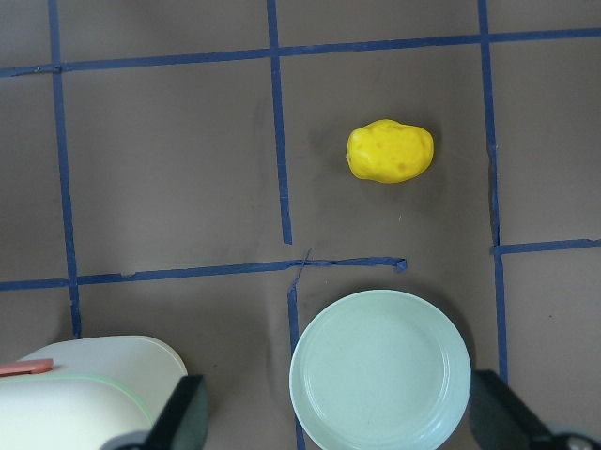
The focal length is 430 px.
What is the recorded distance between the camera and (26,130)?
48.1 cm

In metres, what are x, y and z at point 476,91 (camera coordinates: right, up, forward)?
(0.190, 0.146, 0.485)

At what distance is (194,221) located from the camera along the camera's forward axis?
0.487 metres

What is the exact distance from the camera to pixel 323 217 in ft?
1.601

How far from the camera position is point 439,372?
0.485 m

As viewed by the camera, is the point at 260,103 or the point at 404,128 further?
the point at 260,103

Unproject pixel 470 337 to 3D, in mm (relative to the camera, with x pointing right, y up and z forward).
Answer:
(188, -131, 494)

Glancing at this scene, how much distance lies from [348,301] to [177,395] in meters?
0.356

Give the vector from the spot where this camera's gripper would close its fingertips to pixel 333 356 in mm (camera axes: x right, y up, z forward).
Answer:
(20, -91, 325)

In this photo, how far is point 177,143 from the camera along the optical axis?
483mm

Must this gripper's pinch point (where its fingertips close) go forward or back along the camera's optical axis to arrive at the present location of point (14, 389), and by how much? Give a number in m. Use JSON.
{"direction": "forward", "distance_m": 0.166}

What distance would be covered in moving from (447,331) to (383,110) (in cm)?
25.4

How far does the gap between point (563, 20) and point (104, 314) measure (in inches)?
24.18

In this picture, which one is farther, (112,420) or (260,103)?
(260,103)

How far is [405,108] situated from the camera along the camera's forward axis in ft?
1.590

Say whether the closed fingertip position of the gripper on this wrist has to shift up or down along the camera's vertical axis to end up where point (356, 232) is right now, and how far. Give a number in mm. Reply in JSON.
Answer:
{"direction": "up", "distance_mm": 48}

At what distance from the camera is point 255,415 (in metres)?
0.495

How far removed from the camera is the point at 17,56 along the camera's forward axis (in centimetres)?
47.8

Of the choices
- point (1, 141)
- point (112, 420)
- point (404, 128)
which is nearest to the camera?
point (112, 420)

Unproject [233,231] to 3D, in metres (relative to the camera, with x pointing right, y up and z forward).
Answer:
(-0.082, -0.010, 0.487)

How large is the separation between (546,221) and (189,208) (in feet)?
1.322

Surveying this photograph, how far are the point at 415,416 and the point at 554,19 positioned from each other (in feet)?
1.556

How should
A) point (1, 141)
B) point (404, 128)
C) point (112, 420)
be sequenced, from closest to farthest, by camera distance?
point (112, 420)
point (404, 128)
point (1, 141)

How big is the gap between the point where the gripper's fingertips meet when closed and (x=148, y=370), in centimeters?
29.0

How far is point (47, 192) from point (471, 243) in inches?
18.90

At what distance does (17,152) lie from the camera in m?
0.482
